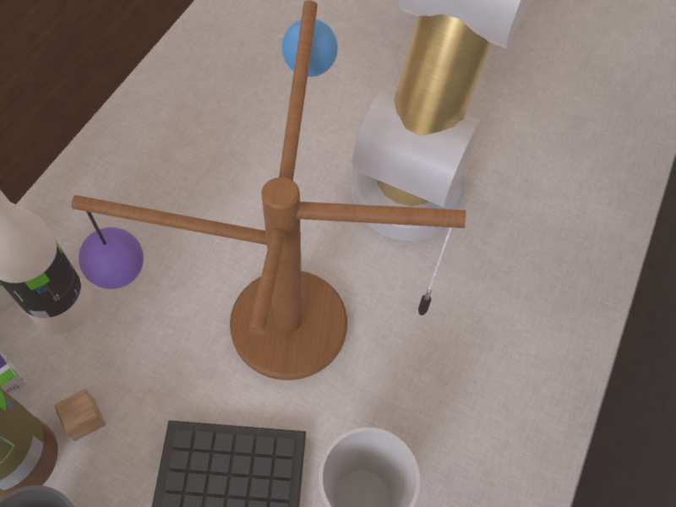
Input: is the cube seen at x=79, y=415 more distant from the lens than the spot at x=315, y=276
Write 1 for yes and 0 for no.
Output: 0
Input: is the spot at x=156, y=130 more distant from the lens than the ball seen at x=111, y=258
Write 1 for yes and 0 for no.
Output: 1
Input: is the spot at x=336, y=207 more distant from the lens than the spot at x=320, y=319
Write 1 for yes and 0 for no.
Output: 0
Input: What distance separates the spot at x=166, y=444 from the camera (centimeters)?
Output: Its depth is about 63.2 cm.
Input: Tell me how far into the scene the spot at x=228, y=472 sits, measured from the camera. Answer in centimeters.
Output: Roughly 62.1 cm from the viewpoint.
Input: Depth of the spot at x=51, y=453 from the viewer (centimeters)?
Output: 62.2 cm or so.
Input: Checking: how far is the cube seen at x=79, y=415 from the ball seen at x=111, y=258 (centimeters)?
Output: I get 15.1 cm.
